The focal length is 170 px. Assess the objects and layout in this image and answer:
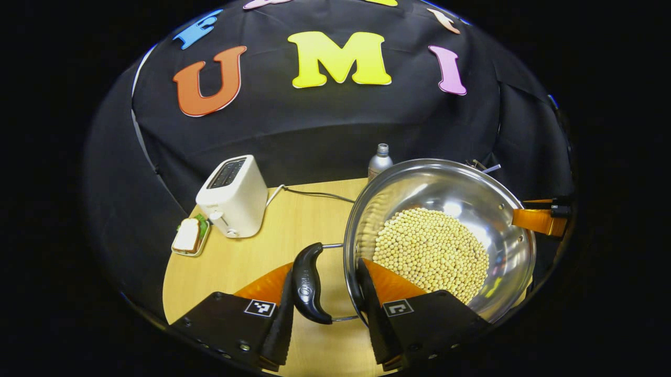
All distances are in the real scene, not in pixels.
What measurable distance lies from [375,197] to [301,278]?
0.356 feet

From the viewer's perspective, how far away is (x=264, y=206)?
44.5 centimetres

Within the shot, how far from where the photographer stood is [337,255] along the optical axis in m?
0.32

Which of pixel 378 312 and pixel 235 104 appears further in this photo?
pixel 235 104

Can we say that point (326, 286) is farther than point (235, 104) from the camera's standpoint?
No

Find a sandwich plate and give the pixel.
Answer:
(189, 236)

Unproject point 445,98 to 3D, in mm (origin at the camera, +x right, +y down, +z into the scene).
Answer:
(459, -439, 470)

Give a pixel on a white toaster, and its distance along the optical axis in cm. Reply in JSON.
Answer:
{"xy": [232, 196], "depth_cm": 29.5}

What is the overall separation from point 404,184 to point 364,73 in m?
0.50

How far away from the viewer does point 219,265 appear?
0.29 meters

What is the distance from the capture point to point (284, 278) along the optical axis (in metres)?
0.10

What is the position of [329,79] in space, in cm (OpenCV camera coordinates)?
(-1.6, -41.5, 43.2)

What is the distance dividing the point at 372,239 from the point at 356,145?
0.50 metres

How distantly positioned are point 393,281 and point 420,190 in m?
0.15

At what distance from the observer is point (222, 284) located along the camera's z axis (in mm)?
255

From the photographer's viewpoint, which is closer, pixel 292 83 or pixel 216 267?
pixel 216 267

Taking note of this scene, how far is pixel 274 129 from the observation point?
0.51m

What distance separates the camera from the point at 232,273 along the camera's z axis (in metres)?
0.28

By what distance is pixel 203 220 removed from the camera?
1.235 feet
